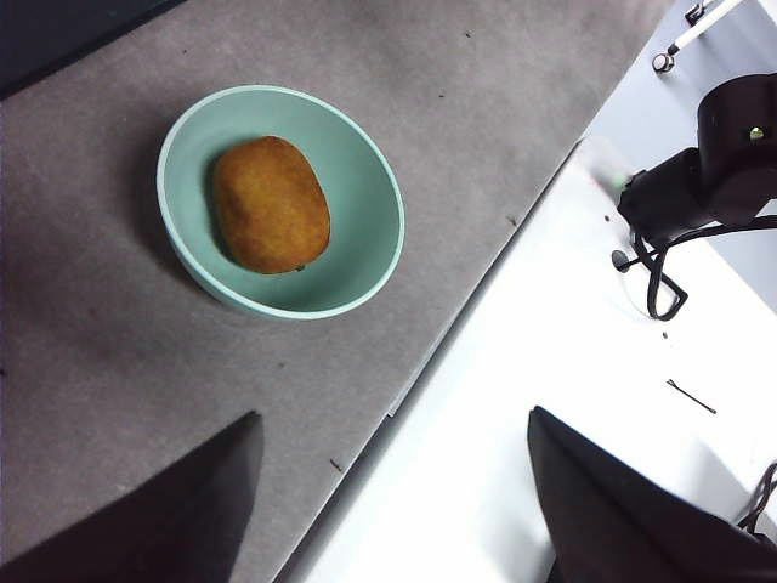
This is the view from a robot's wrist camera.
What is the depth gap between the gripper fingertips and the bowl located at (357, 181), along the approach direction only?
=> 21.1 cm
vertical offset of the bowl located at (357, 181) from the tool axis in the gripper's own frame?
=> up 2.0 cm
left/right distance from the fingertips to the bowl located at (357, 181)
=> left 2.4 cm
